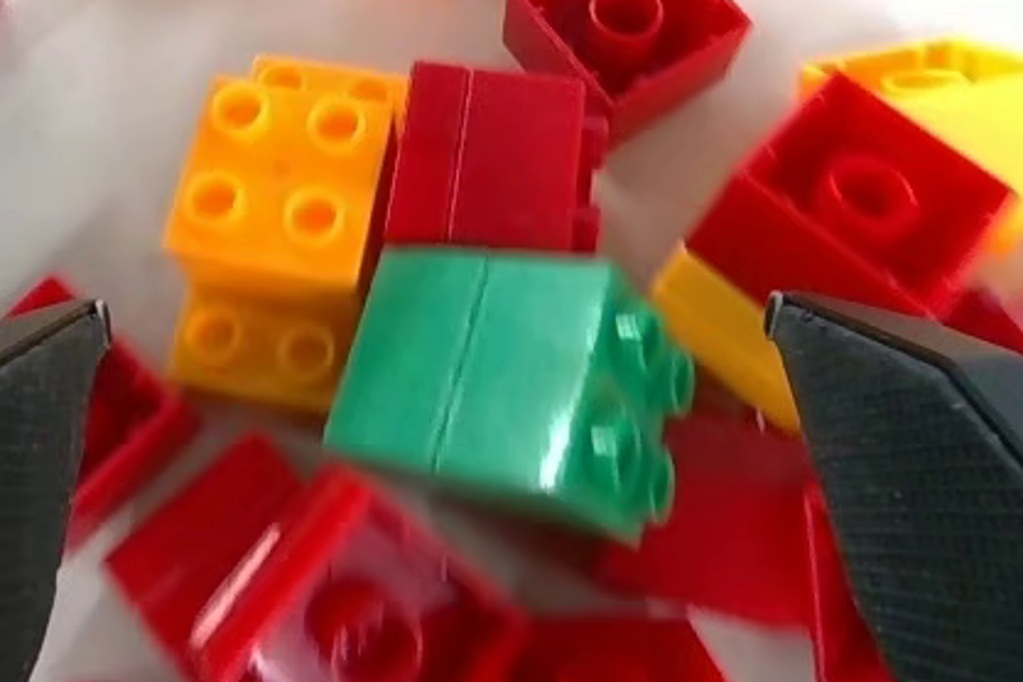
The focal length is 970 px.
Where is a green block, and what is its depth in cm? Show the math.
Pixel: (521, 381)
Endpoints: (361, 326), (667, 415)
Apparent size = √((667 − 361)² + (415 − 326)²) = 319 px
True size ≈ 4.1 cm
Distance from the camera = focal length × true size ÷ apparent size = 970 × 4.1 ÷ 319 = 12.5 cm
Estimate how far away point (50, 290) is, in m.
0.16
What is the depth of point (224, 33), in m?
0.18
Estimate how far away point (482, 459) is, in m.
0.11
